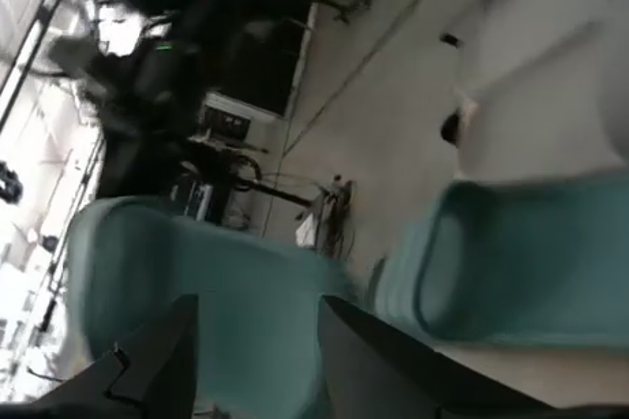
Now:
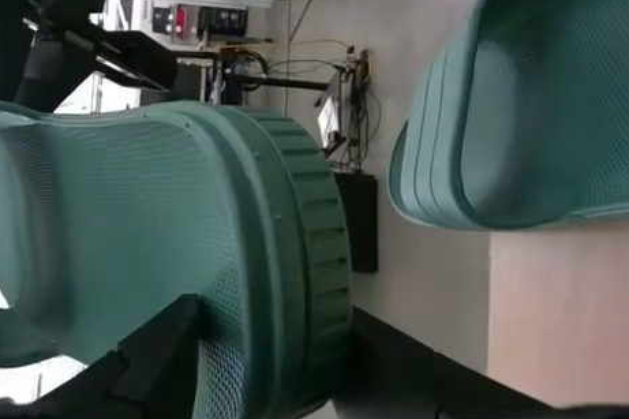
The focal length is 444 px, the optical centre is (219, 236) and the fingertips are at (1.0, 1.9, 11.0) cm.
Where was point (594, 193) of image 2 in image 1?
[509, 325]
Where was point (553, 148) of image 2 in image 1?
[483, 292]
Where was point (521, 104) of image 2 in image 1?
[465, 261]
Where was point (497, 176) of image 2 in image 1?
[445, 305]
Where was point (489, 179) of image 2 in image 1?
[439, 306]
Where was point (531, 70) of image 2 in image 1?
[475, 239]
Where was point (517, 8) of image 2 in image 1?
[468, 198]
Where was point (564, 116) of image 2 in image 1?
[491, 274]
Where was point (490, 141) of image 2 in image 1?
[441, 282]
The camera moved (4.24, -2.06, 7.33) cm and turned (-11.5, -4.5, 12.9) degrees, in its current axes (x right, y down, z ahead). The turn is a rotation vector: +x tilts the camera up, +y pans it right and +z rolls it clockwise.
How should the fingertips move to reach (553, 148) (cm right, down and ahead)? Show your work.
Same point in image 1: (483, 292)
Lens distortion: small
With the camera's turn undone = (483, 292) rotated by (11.5, 4.5, -12.9) degrees = (531, 136)
Shift in x = 531 − 553 = -22 px
Pixels from centre = 531 − 219 = 312 px
Depth = (focal length × move right − pixels from centre × move ahead) / shift = (444 × 4.24 − 312 × 7.33) / (-22) = (1882.56 − 2286.96) / (-22) = -404.4 / (-22) = 18.4 cm
Right of the camera ≈ 14.0 cm
Down from the camera ≈ -3.7 cm
Offset = (right, down, depth) − fingertips = (14.0, -3.7, 18.4) − (1.0, 1.9, 11.0) = (13.0, -5.6, 7.4) cm
Would the fingertips close on that exact spot? no
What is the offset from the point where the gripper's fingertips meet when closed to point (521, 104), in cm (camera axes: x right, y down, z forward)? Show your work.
Same point in image 1: (465, 261)
Lens distortion: small, but there's too little parallax to triangulate reliably
Depth ≈ 20.2 cm
Right of the camera ≈ 14.0 cm
Down from the camera ≈ -6.1 cm
Offset = (right, down, depth) − fingertips = (14.0, -6.1, 20.2) − (1.0, 1.9, 11.0) = (13.0, -8.0, 9.2) cm
Would the fingertips close on that exact spot? no
